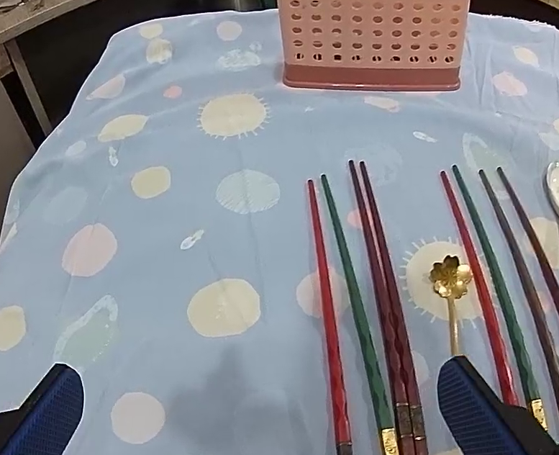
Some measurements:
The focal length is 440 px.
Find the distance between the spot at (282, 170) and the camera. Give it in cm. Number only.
35.4
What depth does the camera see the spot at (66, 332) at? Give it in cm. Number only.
26.2
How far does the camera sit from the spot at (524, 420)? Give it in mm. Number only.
77
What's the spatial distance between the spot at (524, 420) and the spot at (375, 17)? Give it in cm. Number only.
38.1
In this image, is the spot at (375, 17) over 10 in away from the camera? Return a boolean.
True
